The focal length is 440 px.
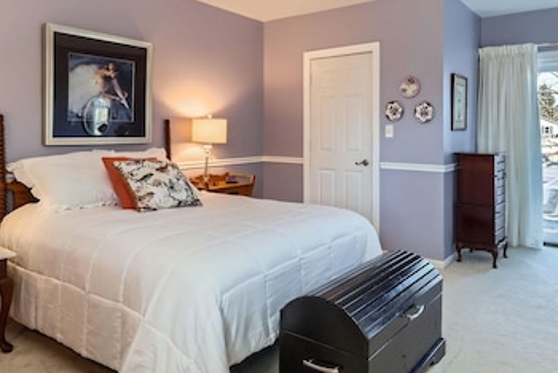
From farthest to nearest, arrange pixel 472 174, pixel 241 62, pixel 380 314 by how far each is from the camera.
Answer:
pixel 241 62 > pixel 472 174 > pixel 380 314

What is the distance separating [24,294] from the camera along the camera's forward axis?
2.66 meters

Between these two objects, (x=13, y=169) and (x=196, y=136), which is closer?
(x=13, y=169)

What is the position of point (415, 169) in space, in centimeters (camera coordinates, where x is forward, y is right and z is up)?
(400, 128, 17)

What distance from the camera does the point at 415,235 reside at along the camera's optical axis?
4.09 m

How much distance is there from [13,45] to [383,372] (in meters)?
3.08

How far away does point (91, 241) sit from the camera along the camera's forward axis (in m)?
2.28

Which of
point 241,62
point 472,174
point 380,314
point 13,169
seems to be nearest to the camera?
point 380,314

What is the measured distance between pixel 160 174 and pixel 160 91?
4.18ft

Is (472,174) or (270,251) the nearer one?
(270,251)

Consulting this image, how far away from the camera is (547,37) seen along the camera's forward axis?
4216 millimetres

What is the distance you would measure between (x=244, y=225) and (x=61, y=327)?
1.06m

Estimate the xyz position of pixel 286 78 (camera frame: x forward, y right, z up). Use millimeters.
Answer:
(4814, 91, 1235)

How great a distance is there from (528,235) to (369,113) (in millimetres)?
2105

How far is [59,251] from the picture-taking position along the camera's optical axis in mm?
2404

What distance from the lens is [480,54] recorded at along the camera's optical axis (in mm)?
4509

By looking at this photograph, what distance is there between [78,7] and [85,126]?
93 centimetres

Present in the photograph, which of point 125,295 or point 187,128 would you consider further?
point 187,128

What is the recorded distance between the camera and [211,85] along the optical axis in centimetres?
441

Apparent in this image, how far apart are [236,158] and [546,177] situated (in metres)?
3.38

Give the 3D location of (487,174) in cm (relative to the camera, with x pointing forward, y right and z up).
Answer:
(393, 193, 12)

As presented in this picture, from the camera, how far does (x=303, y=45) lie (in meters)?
4.62

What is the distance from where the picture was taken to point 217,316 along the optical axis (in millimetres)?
1800
